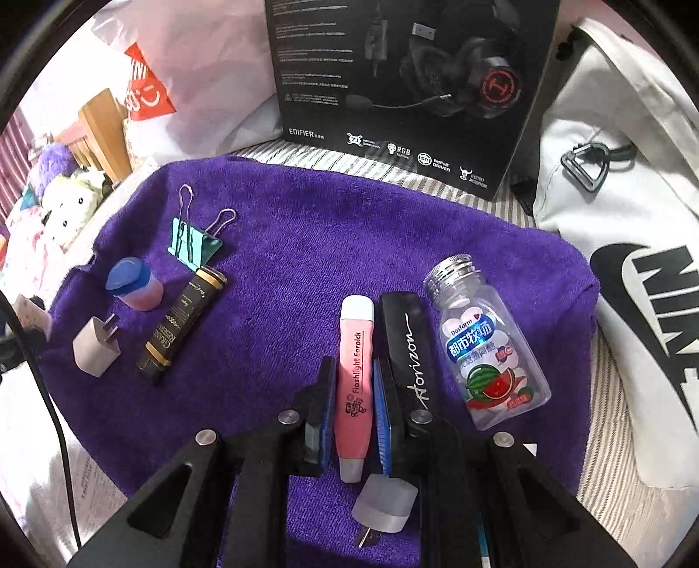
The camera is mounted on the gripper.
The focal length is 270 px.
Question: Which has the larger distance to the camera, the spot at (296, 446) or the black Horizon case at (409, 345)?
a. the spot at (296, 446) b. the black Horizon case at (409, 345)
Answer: b. the black Horizon case at (409, 345)

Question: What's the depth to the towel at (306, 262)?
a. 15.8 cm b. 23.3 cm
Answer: a. 15.8 cm

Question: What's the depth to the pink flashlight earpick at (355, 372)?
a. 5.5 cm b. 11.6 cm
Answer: b. 11.6 cm

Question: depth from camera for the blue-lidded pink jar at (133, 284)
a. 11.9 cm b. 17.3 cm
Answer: a. 11.9 cm

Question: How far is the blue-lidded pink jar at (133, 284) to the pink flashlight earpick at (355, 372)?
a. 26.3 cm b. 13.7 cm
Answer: b. 13.7 cm

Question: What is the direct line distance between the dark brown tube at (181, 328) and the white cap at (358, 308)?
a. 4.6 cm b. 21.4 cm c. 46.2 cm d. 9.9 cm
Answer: d. 9.9 cm

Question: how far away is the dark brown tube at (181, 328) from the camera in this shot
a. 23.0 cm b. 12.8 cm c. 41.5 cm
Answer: b. 12.8 cm

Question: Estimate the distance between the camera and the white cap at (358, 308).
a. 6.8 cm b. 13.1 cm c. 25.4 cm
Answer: b. 13.1 cm

